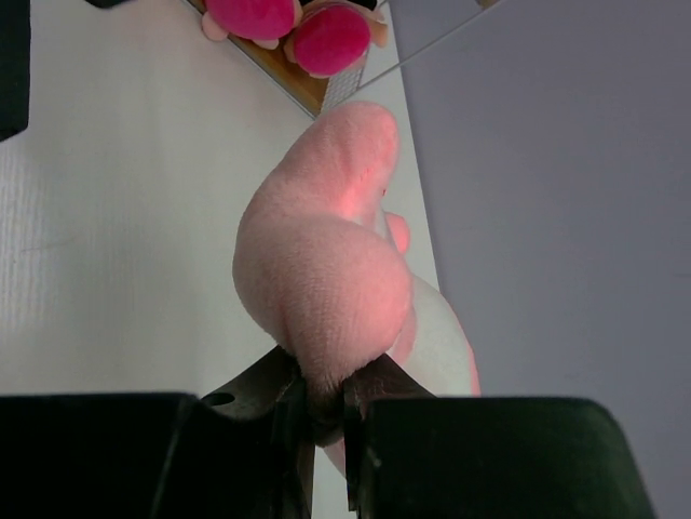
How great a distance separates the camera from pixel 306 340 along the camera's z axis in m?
0.094

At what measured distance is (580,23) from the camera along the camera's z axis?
23.67 inches

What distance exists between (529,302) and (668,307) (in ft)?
0.548

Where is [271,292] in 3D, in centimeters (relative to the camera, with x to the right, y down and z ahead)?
(-1.8, 0.7, 10.2)

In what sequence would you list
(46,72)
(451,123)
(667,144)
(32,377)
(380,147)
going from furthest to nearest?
(451,123), (667,144), (46,72), (32,377), (380,147)

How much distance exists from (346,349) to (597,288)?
583 mm

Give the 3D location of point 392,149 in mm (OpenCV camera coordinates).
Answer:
(14, -36, 136)

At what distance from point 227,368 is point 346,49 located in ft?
1.179

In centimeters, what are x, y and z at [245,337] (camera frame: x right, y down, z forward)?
(-9.9, 7.2, 41.2)

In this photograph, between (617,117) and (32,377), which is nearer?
(32,377)

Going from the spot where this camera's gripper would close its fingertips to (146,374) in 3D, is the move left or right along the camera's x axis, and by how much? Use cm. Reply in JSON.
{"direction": "left", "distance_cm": 15.5}

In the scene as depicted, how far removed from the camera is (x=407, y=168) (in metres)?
0.736

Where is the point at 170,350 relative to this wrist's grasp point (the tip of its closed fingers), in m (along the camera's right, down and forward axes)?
(-0.143, 0.054, 0.206)

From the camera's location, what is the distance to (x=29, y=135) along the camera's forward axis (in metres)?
0.315

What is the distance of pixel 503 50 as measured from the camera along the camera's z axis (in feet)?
2.221

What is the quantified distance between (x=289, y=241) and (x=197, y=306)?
30.7 centimetres

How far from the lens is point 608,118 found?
22.44 inches

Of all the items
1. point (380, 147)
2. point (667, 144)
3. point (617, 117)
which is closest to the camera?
point (380, 147)

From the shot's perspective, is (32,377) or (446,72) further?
(446,72)

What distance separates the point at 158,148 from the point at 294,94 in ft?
0.711

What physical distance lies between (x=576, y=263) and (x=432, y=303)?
0.484 m

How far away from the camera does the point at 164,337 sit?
1.162 feet

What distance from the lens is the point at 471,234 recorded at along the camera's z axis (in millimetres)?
696

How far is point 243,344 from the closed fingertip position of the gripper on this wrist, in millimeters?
282

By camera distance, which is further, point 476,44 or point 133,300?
point 476,44

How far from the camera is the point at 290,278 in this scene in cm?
9.9

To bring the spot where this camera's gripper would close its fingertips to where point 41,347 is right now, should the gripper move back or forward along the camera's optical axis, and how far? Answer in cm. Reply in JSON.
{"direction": "forward", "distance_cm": 14.1}
